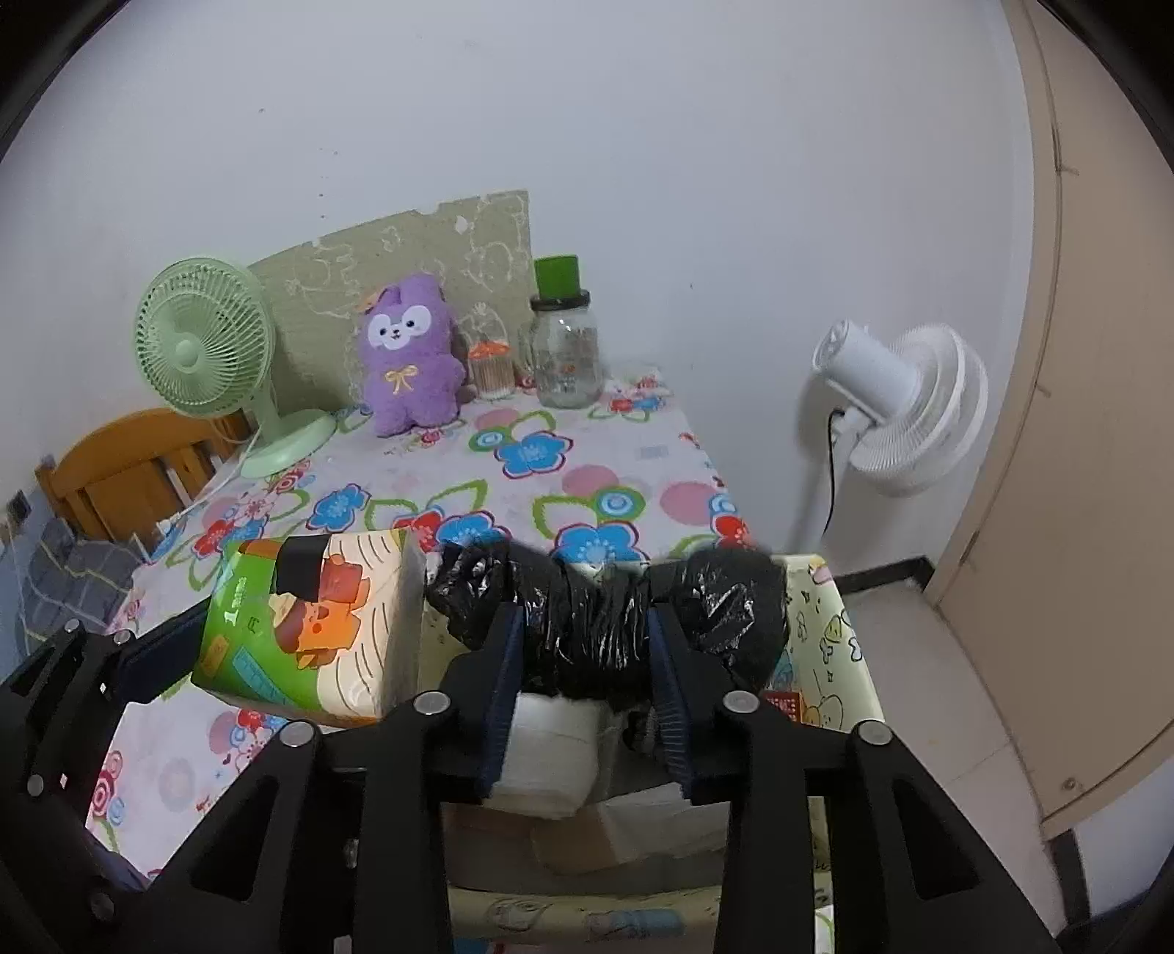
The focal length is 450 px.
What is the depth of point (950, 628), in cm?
96.4
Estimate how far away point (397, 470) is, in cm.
48.0
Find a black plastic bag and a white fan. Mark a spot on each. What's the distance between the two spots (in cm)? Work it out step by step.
Black plastic bag: at (585, 647), depth ≈ 11.1 cm
White fan: at (915, 415), depth ≈ 49.8 cm
Gap in the image plane ≈ 48.9 cm
Depth gap = 49.8 − 11.1 = 38.7 cm
Total distance = √(gap in the image plane² + depth gap²) = √(48.9² + 38.7²) = 62.4 cm
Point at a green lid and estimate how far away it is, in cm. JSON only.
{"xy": [556, 273], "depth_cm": 46.5}
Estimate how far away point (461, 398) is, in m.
0.612
